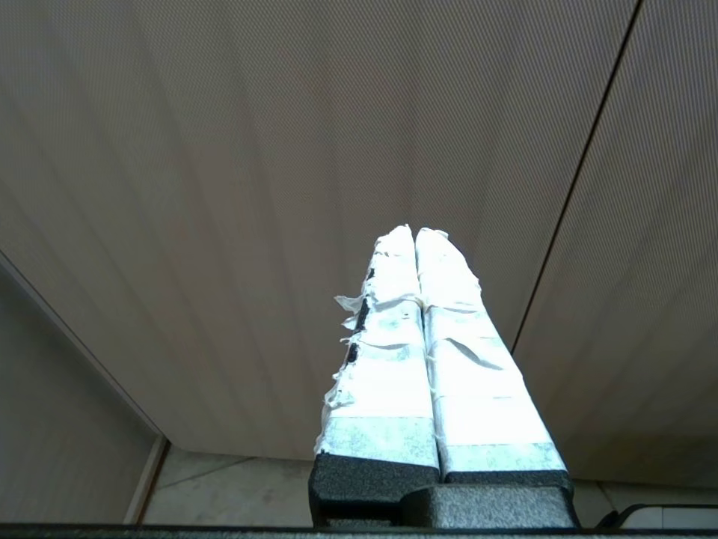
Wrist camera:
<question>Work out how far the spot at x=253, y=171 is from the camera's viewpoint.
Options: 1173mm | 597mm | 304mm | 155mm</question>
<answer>304mm</answer>
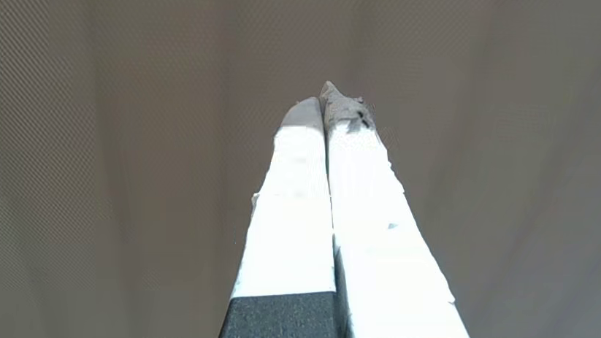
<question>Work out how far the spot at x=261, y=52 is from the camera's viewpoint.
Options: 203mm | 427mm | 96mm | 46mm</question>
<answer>203mm</answer>
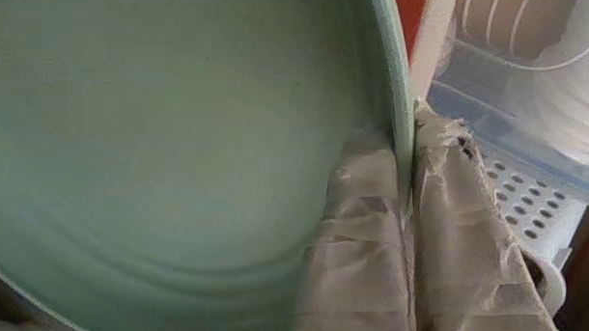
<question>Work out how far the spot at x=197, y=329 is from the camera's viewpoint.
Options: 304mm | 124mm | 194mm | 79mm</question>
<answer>194mm</answer>
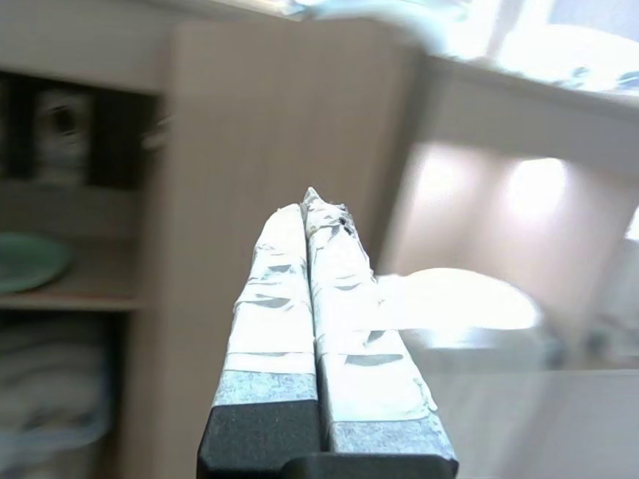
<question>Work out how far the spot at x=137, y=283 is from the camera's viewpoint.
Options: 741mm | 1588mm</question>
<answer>741mm</answer>
